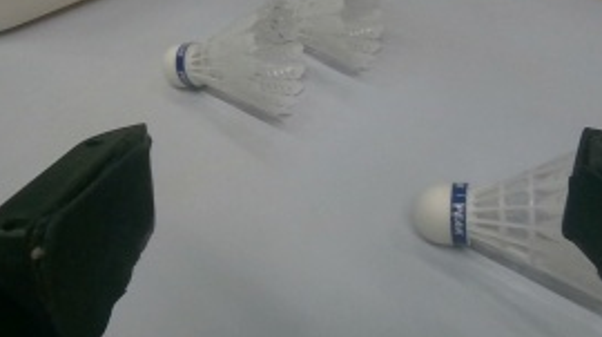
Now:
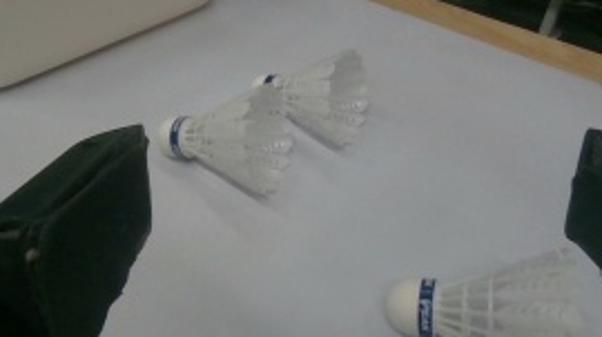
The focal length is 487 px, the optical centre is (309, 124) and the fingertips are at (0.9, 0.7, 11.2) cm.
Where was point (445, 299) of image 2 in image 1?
[479, 200]
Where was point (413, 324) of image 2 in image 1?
[446, 229]
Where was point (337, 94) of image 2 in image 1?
[350, 20]
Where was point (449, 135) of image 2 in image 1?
[471, 57]
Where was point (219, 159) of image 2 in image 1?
[229, 85]
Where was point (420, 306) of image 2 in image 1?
[452, 210]
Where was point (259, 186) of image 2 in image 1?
[272, 110]
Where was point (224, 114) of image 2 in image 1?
[230, 39]
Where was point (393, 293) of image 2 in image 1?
[422, 201]
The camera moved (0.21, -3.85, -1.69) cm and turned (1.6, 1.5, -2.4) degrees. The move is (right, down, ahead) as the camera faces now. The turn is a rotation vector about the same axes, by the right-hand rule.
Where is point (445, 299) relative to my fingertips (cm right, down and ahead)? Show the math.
Match in image 1: (479, 200)
Lens distortion: small
Corrected for the turn = (479, 200) rotated by (-1.6, -1.5, 2.4) degrees = (462, 220)
Disparity in y = 220 − 299 = -79 px
Pixels from centre = 220 − 124 = 96 px
Depth = (focal length × move down − pixels from centre × move ahead) / disparity = (487 × (-3.85) − 96 × (-1.69)) / (-79) = (-1874.95 − (-162.24)) / (-79) = -1712.71 / (-79) = 21.7 cm
Right of the camera = (x − centre x) × depth / focal length = (445 − 309) × 21.7 / 487 = 6.1 cm
Down from the camera = (y − centre y) × depth / focal length = (299 − 124) × 21.7 / 487 = 7.8 cm
Offset = (right, down, depth) − fingertips = (6.1, 7.8, 21.7) − (0.9, 0.7, 11.2) = (5.2, 7.1, 10.5) cm
Between the fingers? no
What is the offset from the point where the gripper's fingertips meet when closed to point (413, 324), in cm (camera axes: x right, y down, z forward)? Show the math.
Match in image 1: (446, 229)
Lens distortion: small
Corrected for the turn = (446, 229) rotated by (-1.6, -1.5, 2.4) degrees = (428, 248)
Disparity in y = 248 − 324 = -76 px
Pixels from centre = 248 − 124 = 124 px
Depth = (focal length × move down − pixels from centre × move ahead) / disparity = (487 × (-3.85) − 124 × (-1.69)) / (-76) = (-1874.95 − (-209.56)) / (-76) = -1665.39 / (-76) = 21.9 cm
Right of the camera = (x − centre x) × depth / focal length = (413 − 309) × 21.9 / 487 = 4.7 cm
Down from the camera = (y − centre y) × depth / focal length = (324 − 124) × 21.9 / 487 = 9.0 cm
Offset = (right, down, depth) − fingertips = (4.7, 9.0, 21.9) − (0.9, 0.7, 11.2) = (3.8, 8.3, 10.7) cm
Between the fingers? no
